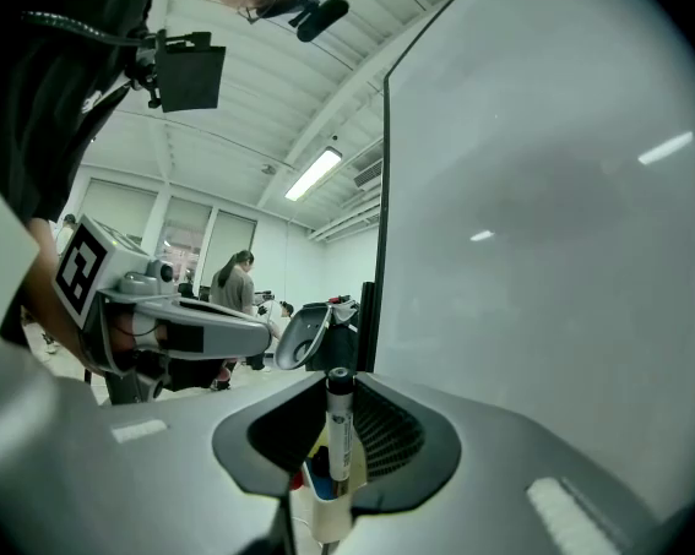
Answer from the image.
What's the distance from my viewpoint to pixel x=277, y=148?
A. 0.63 m
B. 1.92 m
C. 1.32 m
D. 0.91 m
=> B
So how far away from us is pixel x=324, y=276 in this picture?
A. 7.83 m
B. 15.29 m
C. 4.00 m
=> C
How far away does pixel x=175, y=256 sit from the point where this was shot?
A. 0.79 m
B. 0.45 m
C. 1.39 m
D. 2.45 m
=> D
Is pixel x=194, y=140 farther from the camera than pixel x=284, y=246, or is it the other way around?
A. pixel x=194, y=140
B. pixel x=284, y=246
=> B
Does the camera see pixel x=493, y=363 from a shorter distance than pixel x=207, y=173?
A. No
B. Yes
=> B
Judging from the image, how far is pixel x=324, y=276 from pixel x=277, y=148?
A. 2.63 m
B. 1.37 m
C. 5.06 m
=> A
